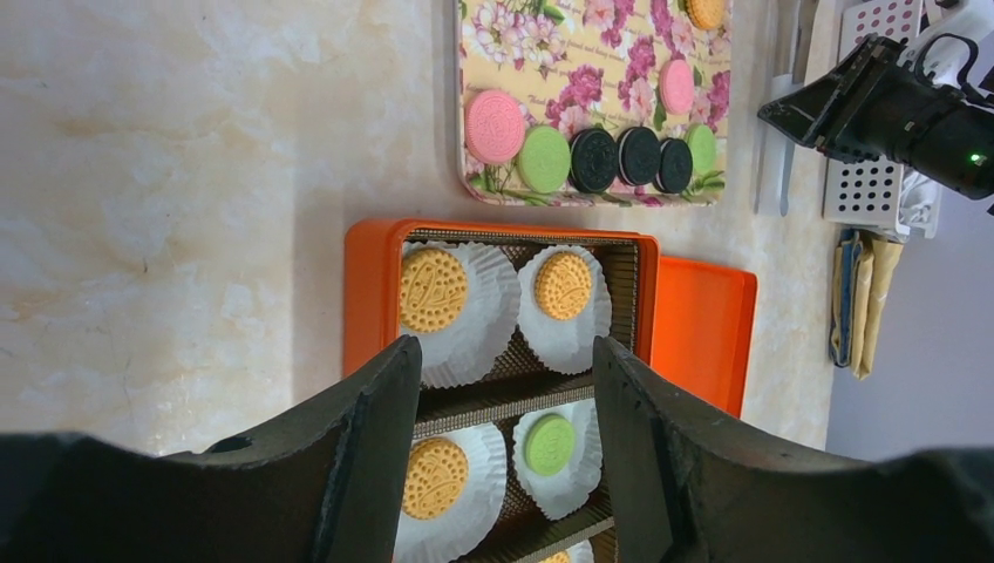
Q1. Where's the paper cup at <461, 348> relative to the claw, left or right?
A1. left

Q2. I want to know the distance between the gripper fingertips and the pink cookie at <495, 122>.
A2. 20.3 cm

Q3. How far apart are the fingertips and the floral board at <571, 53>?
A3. 27.7 cm

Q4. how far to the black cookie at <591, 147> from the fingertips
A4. 24.8 cm

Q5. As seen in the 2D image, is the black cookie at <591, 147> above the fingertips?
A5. yes

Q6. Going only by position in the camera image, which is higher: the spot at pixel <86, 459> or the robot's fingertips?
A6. the robot's fingertips

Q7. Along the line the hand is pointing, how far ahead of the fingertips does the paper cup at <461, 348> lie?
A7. 9.0 cm

